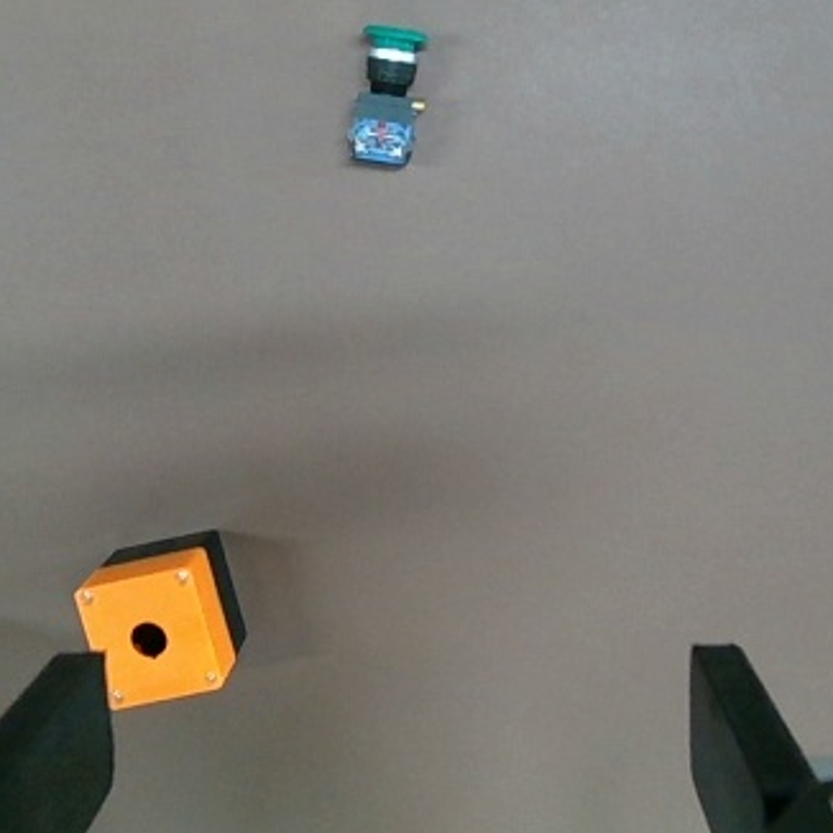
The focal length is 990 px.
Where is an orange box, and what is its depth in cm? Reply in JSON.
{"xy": [162, 614], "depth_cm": 57.8}
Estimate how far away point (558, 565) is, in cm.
63.4
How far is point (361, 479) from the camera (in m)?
0.629
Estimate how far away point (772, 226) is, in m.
0.598
